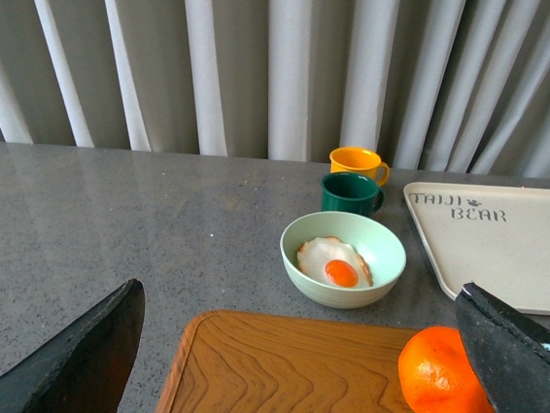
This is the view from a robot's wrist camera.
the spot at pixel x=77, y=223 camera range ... 52 centimeters
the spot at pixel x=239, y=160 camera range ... 71 centimeters
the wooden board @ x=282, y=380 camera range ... 31 centimeters
